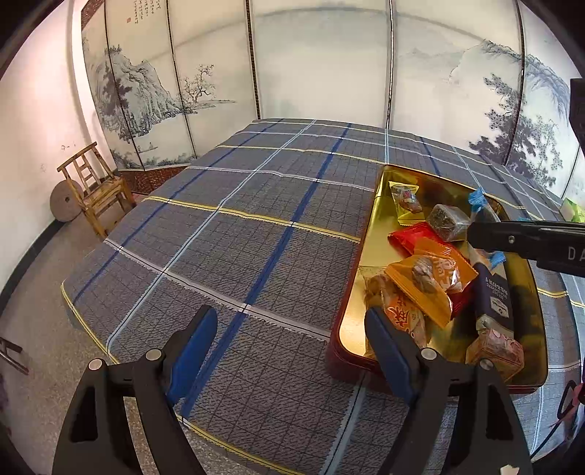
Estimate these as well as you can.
Relative to the camera, the spot at (471, 297) sits at a depth of 149 mm.
Comparing the spot at (480, 229) with the spot at (287, 207), the nearer to the camera is the spot at (480, 229).
The segment joining the spot at (225, 211) and the spot at (480, 229) has a length of 267 mm.
In terms of distance to the camera, between the spot at (225, 211) and the spot at (182, 326) the larger belongs to the spot at (225, 211).
The camera is separated from the spot at (251, 263) by 210 mm.
